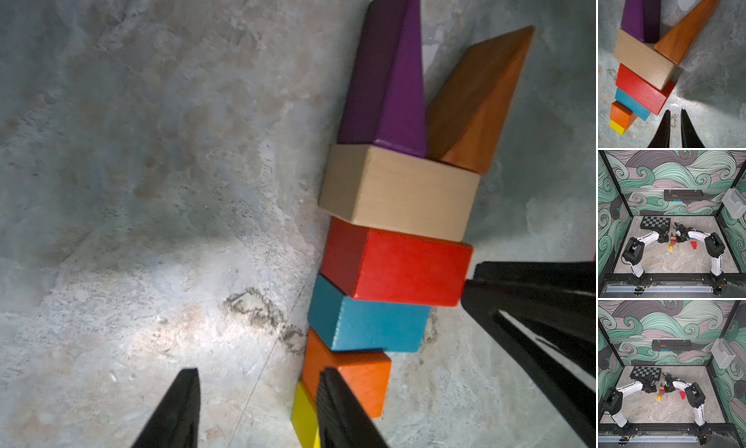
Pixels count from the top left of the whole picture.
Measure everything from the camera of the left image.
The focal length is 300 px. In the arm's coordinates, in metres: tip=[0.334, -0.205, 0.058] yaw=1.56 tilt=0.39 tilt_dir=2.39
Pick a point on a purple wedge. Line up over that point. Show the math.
Purple wedge: pixel (389, 79)
Going straight down, the gripper lands at: (229, 306)
Offset right in the picture ≈ 0.058 m
Offset up in the picture ≈ 0.092 m
Picture right, in the arm's axes = (cos(yaw), sin(yaw)) = (cos(1.56), sin(1.56)) = (0.011, 1.000)
Picture up, in the arm's axes = (-sin(yaw), cos(yaw)) = (-1.000, 0.011)
Move = offset right × picture right + offset up × picture up = 0.058 × (0.011, 1.000) + 0.092 × (-1.000, 0.011) = (-0.091, 0.059) m
New position = tip + move = (0.334, -0.205) + (-0.091, 0.059) = (0.243, -0.146) m
Distance to move = √((-0.091)² + 0.059²) = 0.108 m
Lined up before moving (within 0.02 m)? 0.108 ≥ 0.02, so no
